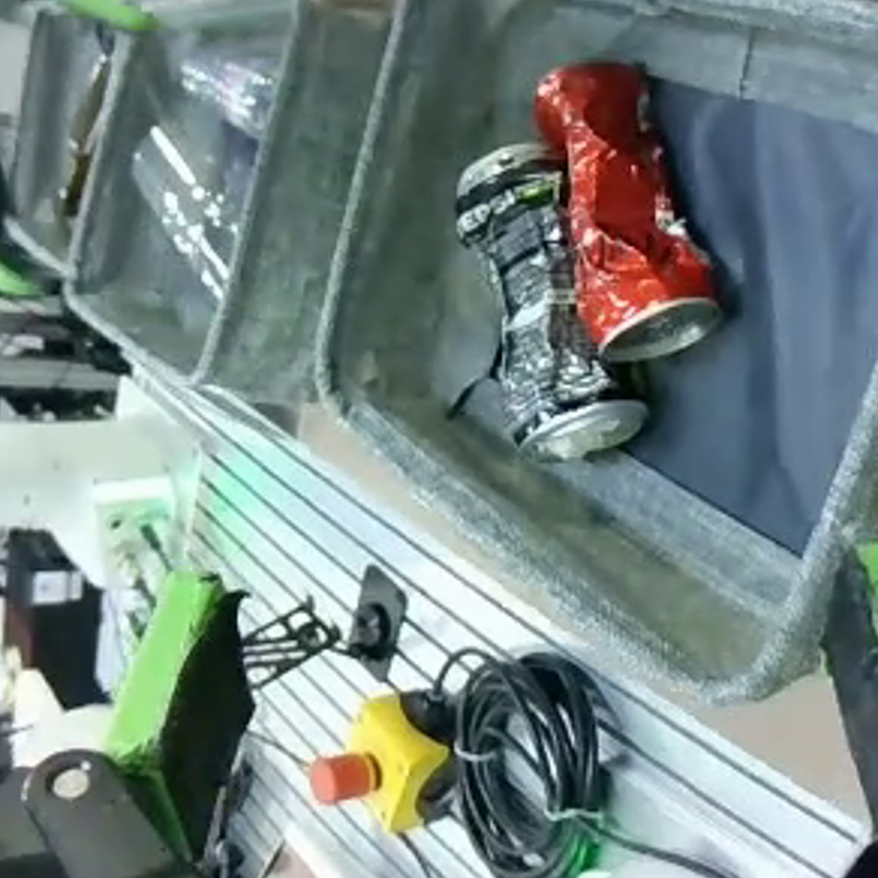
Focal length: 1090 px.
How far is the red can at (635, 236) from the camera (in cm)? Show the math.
Real size ~ 12.7 cm
Edge pixels: (598, 63), (661, 357)
Apparent size = sqrt((661 - 598)**2 + (357 - 63)**2) = 301 px
Distance from the camera = focal length * real size / apparent size = 1090 * 12.7 / 301 = 46.0 cm
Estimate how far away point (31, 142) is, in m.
1.022
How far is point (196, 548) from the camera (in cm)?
109.6
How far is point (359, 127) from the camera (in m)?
0.564
